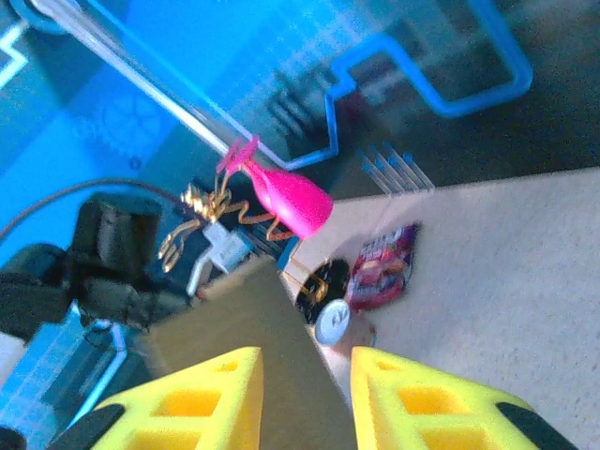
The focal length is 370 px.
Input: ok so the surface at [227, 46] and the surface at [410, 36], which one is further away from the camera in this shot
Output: surface at [227, 46]
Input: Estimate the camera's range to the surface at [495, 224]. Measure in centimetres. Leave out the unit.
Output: 52.3
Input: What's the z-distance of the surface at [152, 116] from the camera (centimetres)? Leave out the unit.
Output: 84.8
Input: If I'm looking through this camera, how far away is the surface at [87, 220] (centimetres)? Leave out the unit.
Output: 34.0
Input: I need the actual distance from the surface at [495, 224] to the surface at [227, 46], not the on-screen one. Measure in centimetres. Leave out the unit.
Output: 52.2
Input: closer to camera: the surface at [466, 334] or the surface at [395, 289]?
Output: surface at [466, 334]
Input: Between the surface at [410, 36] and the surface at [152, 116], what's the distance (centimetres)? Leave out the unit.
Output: 63.0
